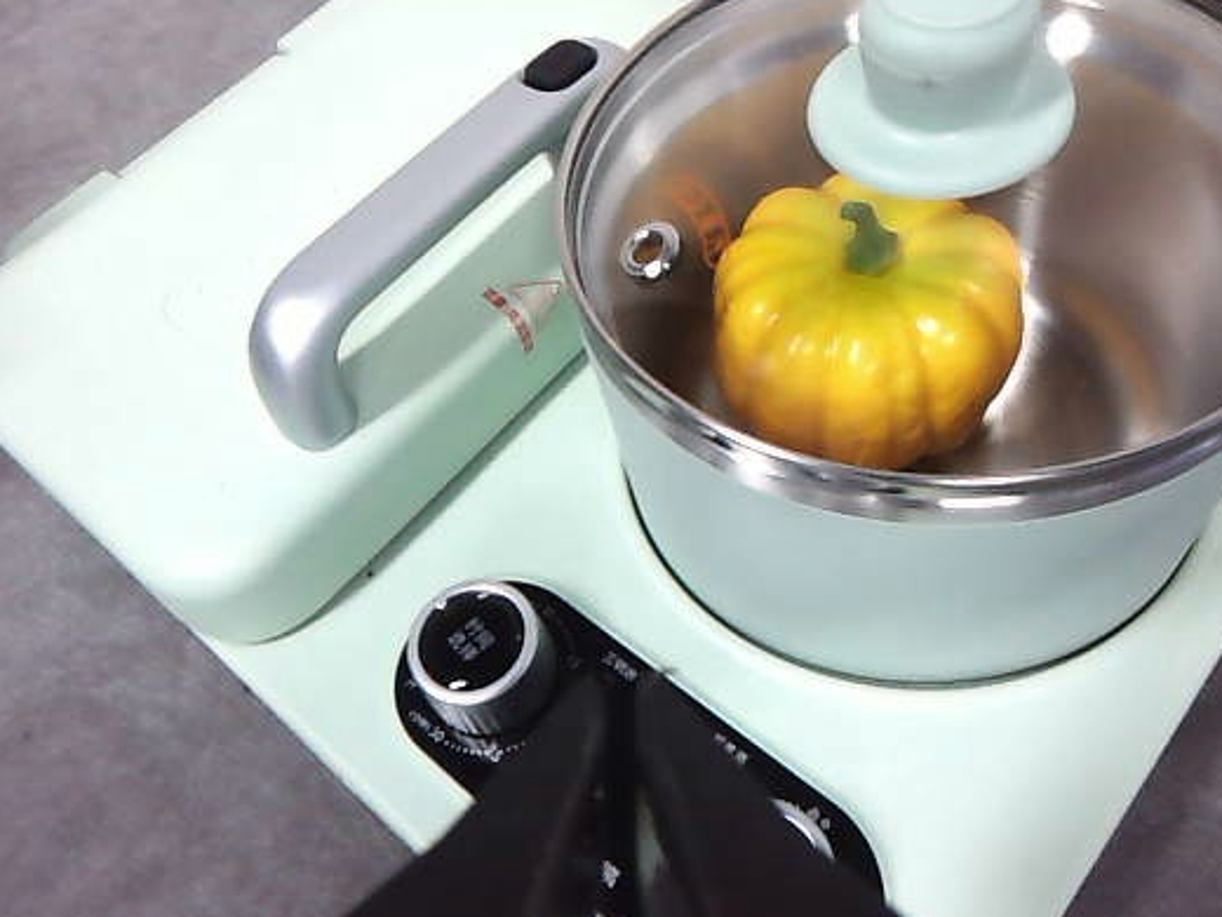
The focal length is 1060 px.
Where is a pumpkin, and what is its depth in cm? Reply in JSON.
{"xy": [868, 320], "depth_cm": 25.5}
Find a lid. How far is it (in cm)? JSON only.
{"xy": [950, 179], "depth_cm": 20.0}
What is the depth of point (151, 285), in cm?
32.3
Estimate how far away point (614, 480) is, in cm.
29.9
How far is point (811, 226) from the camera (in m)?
0.272
